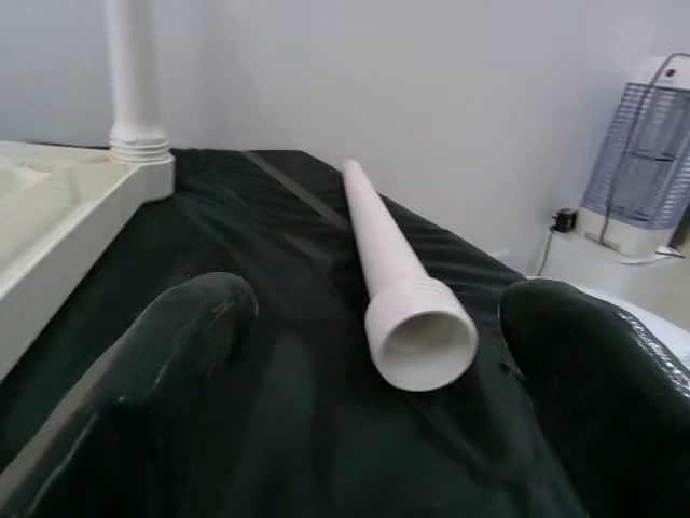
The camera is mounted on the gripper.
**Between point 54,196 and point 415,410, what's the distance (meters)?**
0.326 m

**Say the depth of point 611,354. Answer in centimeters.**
6.7 cm

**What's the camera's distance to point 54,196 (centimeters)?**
35.0 cm

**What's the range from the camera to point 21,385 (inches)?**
7.7 in

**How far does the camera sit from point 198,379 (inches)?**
2.7 in

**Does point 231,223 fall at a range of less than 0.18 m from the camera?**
no

